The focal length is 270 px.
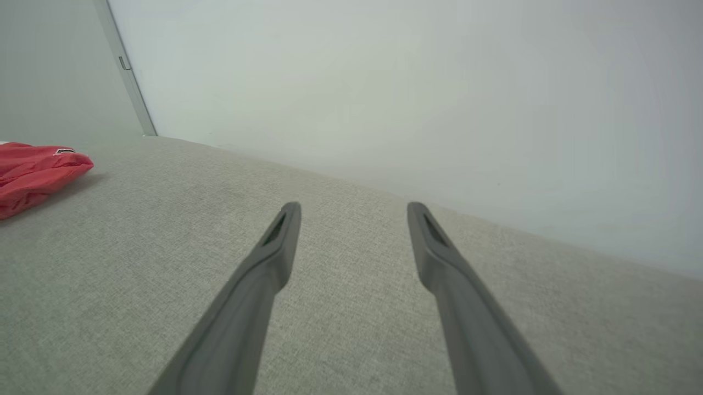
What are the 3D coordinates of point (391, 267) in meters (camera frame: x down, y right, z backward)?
(0.059, 0.034, -0.215)

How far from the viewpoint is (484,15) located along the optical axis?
335 mm

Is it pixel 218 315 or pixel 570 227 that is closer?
pixel 218 315

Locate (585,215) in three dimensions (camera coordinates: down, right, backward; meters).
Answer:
(0.033, 0.351, -0.385)

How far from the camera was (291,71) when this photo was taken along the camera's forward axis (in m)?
0.506

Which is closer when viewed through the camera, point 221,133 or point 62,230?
point 62,230

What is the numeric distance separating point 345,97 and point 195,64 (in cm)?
40.0

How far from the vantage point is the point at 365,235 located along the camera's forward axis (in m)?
0.250

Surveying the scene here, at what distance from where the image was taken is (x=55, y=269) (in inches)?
8.13

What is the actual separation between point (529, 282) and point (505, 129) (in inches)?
10.07

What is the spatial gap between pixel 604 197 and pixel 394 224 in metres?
0.329

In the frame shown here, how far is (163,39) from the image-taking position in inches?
24.85

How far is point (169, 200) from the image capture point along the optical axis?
29.5 cm

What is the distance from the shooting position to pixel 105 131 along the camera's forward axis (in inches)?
28.64

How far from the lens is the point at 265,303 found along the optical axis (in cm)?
7.5

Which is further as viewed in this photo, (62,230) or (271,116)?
(271,116)

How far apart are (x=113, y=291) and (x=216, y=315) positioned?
193mm

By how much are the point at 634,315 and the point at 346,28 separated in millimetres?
476

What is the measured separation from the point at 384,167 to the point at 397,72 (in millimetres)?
166

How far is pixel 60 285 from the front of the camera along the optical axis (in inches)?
7.61

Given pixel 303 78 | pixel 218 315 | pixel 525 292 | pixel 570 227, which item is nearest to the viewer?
pixel 218 315

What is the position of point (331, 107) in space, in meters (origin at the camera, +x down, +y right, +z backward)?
(-0.162, -0.034, -0.501)

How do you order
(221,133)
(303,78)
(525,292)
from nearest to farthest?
(525,292), (303,78), (221,133)
